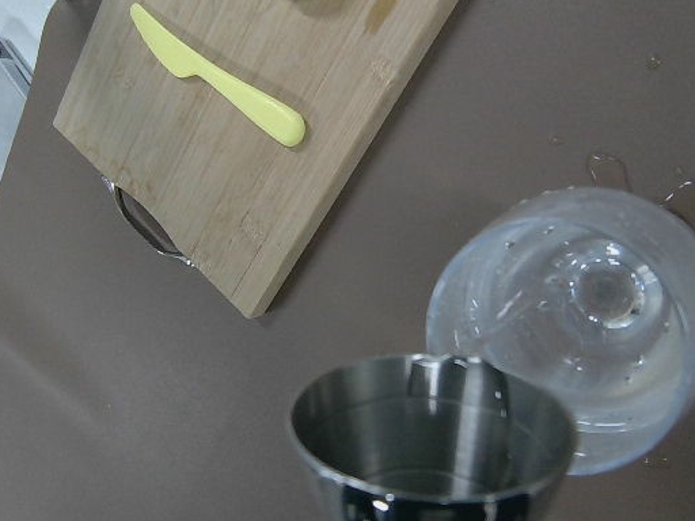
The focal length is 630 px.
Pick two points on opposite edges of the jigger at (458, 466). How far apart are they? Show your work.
Real size ~ 5.8 cm
Opposite edges: (308, 466), (569, 466)
Apparent size = 569 - 308 = 261 px
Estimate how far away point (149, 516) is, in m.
0.52
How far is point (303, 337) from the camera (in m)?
0.42
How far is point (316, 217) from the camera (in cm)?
39.9
